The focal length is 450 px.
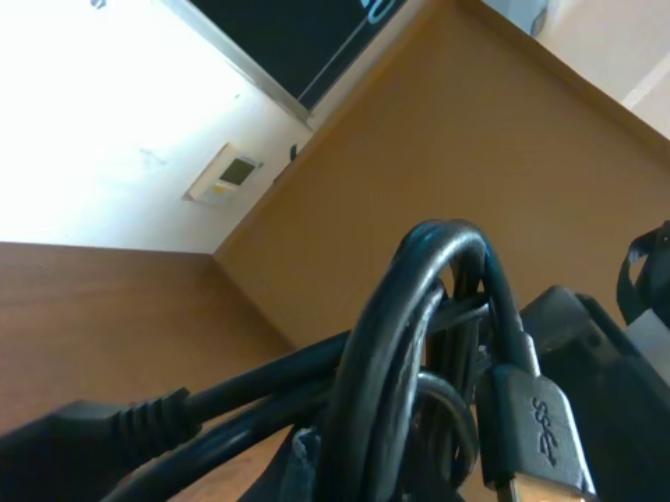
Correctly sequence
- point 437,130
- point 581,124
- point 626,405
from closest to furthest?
point 626,405, point 581,124, point 437,130

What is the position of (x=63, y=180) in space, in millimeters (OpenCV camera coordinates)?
(-356, -93, 615)

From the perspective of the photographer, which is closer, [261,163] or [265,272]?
[261,163]

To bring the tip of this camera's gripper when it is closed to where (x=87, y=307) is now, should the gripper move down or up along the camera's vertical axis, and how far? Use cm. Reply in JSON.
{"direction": "down", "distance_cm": 4.3}

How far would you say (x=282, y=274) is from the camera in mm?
1036

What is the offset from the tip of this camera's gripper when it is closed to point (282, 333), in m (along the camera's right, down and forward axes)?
(-0.119, 0.149, 0.915)

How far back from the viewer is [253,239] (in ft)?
3.477

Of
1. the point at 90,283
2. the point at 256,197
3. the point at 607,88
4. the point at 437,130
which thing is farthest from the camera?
the point at 607,88

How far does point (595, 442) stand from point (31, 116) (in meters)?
0.604

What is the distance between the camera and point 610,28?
188.2cm

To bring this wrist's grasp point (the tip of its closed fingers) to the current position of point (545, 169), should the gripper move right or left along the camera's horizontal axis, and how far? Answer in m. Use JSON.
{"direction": "right", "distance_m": 0.404}

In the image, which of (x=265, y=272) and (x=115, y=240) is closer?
(x=115, y=240)

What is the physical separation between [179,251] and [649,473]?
916 millimetres

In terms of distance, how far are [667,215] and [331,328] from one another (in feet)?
2.260

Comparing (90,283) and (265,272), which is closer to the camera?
(90,283)

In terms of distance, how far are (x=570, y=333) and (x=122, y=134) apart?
2.024 ft

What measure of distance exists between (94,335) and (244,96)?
1.397 ft

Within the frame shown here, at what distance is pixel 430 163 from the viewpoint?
93.4 cm

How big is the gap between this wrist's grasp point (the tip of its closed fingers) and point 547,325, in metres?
0.122

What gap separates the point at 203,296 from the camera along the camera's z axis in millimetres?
890

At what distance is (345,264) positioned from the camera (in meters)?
0.989

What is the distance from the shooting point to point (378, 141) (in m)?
0.973

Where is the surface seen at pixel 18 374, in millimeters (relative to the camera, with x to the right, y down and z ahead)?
(-322, 126, 480)

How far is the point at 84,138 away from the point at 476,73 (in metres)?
0.717

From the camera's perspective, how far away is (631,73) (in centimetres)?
186.3

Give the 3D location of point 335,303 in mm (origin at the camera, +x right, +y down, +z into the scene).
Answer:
(3, 114, 993)

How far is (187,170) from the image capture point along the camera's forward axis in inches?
30.87
